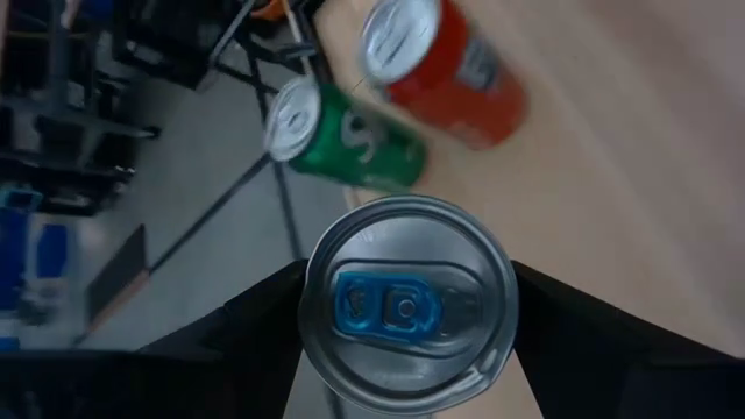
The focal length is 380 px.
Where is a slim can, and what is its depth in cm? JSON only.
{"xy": [433, 65], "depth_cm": 18.8}
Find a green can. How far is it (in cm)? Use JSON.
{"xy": [340, 143], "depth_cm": 23.9}
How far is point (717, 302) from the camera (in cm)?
22.6
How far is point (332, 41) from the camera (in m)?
0.490
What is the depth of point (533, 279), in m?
0.089
